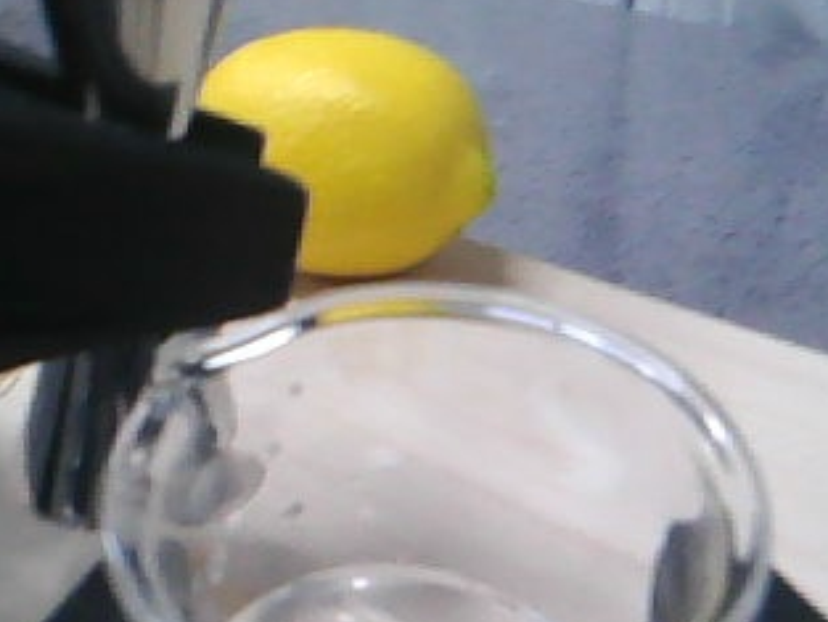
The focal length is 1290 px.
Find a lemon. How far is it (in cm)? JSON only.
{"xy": [369, 117], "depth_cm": 31.4}
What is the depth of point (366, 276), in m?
0.342
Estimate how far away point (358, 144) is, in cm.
31.4
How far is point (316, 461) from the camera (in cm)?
12.5
